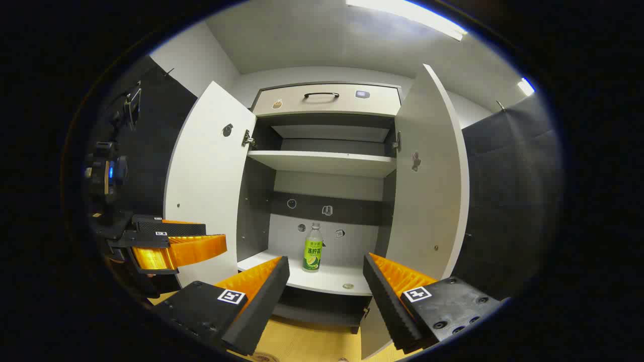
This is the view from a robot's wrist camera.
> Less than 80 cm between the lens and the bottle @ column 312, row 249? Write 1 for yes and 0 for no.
1
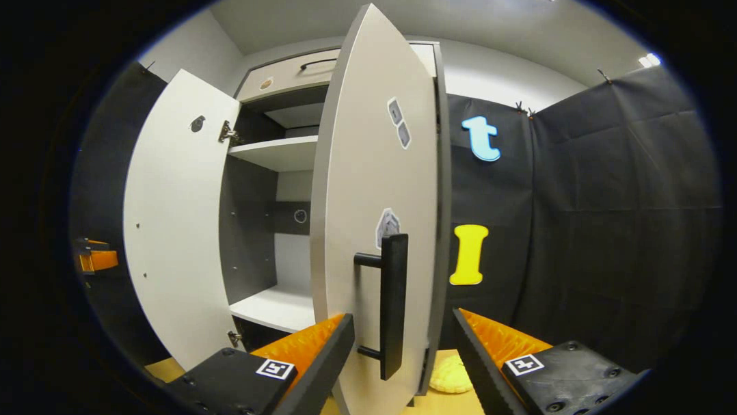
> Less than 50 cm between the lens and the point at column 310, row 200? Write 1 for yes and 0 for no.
0
